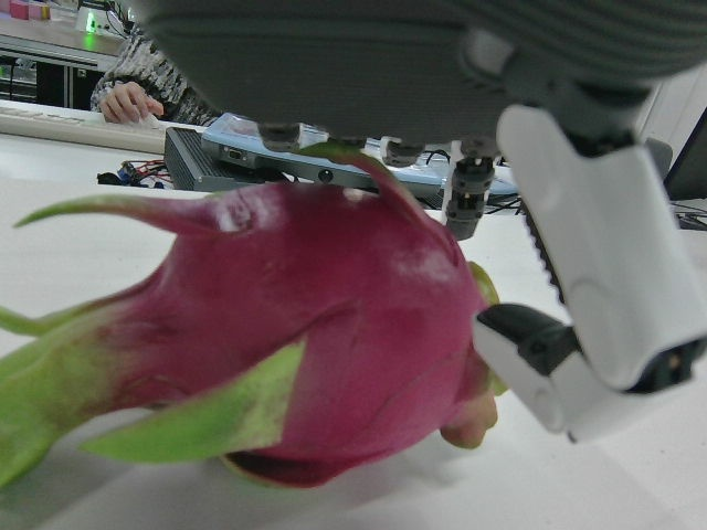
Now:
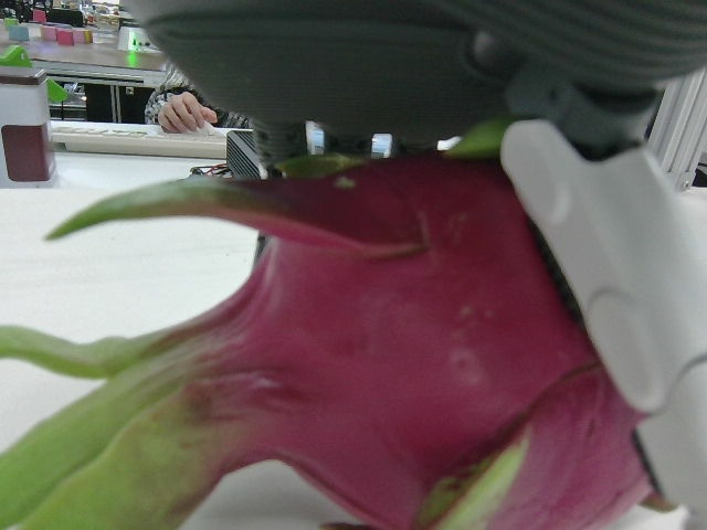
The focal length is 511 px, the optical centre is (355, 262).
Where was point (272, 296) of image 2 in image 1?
moved
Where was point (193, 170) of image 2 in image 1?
[124, 164]
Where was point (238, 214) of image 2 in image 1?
moved
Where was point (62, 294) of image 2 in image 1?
out of view
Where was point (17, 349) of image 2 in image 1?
out of view
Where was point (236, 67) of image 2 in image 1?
on the gripper
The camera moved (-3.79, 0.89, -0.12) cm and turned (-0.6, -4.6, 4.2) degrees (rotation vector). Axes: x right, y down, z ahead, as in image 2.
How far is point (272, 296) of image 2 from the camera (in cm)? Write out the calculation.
Match in image 1: it moved, so can't triangulate
Depth ~ 10.6 cm
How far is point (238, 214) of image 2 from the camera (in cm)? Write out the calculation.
Match in image 1: it moved, so can't triangulate
Depth ~ 9.1 cm
